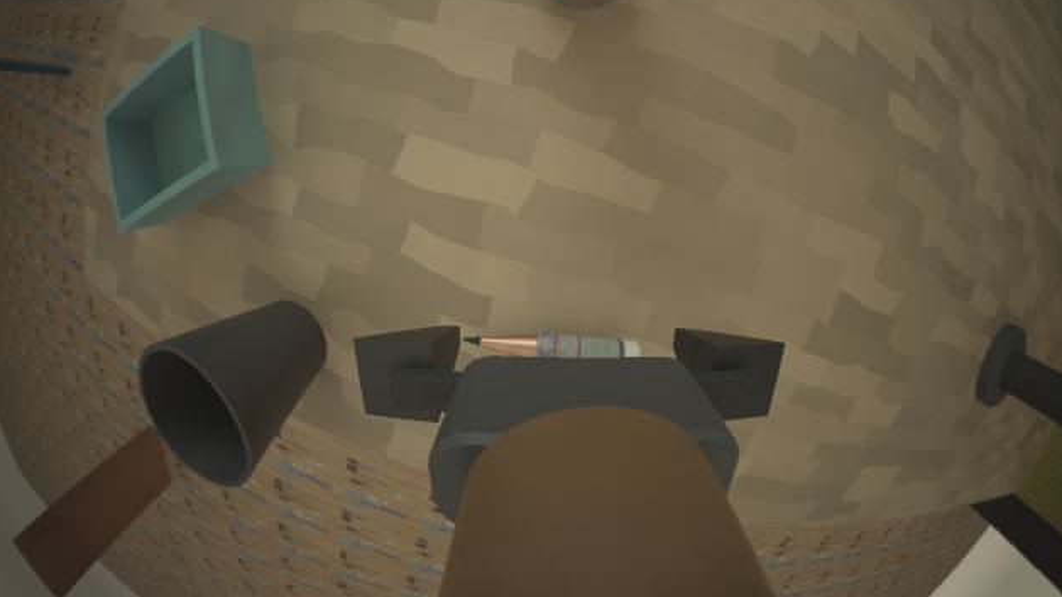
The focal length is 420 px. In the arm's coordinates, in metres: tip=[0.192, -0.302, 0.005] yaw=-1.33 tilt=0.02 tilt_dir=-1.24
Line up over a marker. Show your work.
Marker: pixel (557, 345)
Going straight down, the gripper lands at: (561, 299)
Gap right in the image ≈ -0.002 m
Gap up in the image ≈ -0.020 m
Image right, in the arm's axes = (cos(yaw), sin(yaw)) = (cos(-1.33), sin(-1.33)) = (0.238, -0.971)
Image up, in the arm's axes = (-sin(yaw), cos(yaw)) = (0.971, 0.238)
Move = gap right × image right + gap up × image up = -0.002 × (0.238, -0.971) + (-0.020) × (0.971, 0.238) = (-0.020, -0.003) m
Goal = tip + move = (0.192, -0.302) + (-0.020, -0.003) = (0.172, -0.305) m
Distance to move = √((-0.020)² + (-0.003)²) = 0.02022 m
Lined up to begin with (within 0.02 m)? 0.02022 ≥ 0.02, so no
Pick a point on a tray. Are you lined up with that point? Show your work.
Tray: pixel (173, 136)
Going straight down, the gripper lands at: (561, 299)
Gap right in the image ≈ -0.255 m
Gap up in the image ≈ 0.095 m
Image right, in the arm's axes = (cos(yaw), sin(yaw)) = (cos(-1.33), sin(-1.33)) = (0.238, -0.971)
Image up, in the arm's axes = (-sin(yaw), cos(yaw)) = (0.971, 0.238)
Move = gap right × image right + gap up × image up = -0.255 × (0.238, -0.971) + 0.095 × (0.971, 0.238) = (0.032, 0.270) m
Goal = tip + move = (0.192, -0.302) + (0.032, 0.270) = (0.224, -0.032) m
Distance to move = √(0.032² + 0.270²) = 0.272 m
Lined up (within 0.02 m)? 0.272 ≥ 0.02, so no
